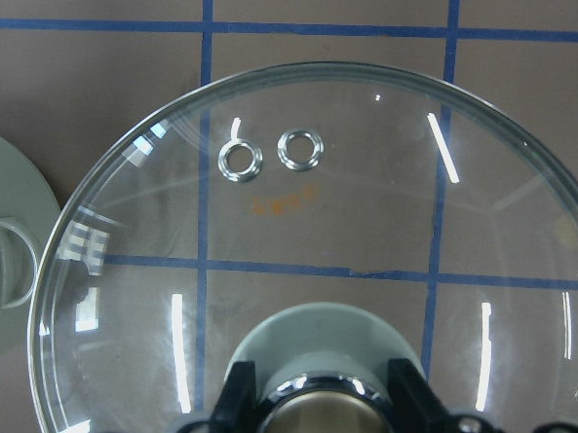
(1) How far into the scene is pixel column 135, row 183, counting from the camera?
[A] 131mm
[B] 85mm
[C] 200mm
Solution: C
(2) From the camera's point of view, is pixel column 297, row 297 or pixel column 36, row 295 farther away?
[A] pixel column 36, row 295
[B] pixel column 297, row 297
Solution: B
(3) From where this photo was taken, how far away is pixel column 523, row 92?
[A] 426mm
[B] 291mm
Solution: A
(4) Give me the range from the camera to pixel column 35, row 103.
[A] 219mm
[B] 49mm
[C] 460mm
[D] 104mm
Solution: C
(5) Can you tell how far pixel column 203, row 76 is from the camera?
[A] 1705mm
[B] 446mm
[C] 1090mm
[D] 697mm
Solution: B
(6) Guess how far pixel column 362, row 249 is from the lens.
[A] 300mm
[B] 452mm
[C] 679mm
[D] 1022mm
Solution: B
